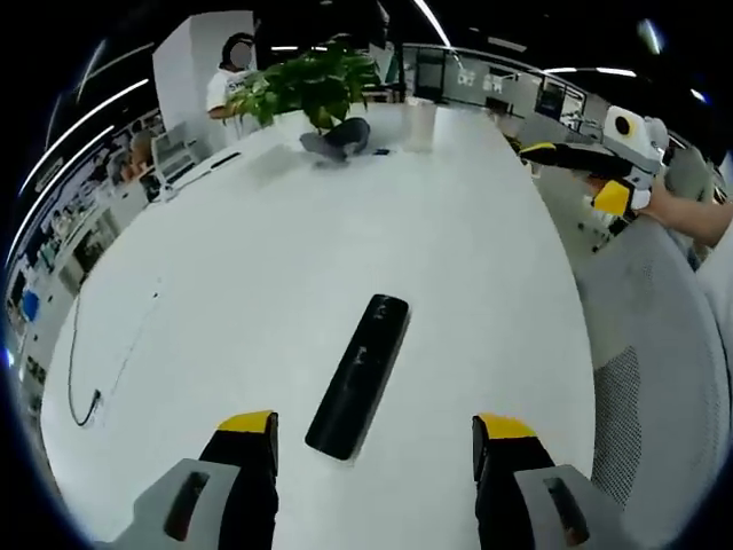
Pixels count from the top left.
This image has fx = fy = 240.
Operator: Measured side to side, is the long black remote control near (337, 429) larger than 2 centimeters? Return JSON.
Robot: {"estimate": true}
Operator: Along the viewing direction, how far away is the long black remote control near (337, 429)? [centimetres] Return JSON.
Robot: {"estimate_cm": 16.4}
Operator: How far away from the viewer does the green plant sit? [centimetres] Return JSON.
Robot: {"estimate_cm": 39.3}
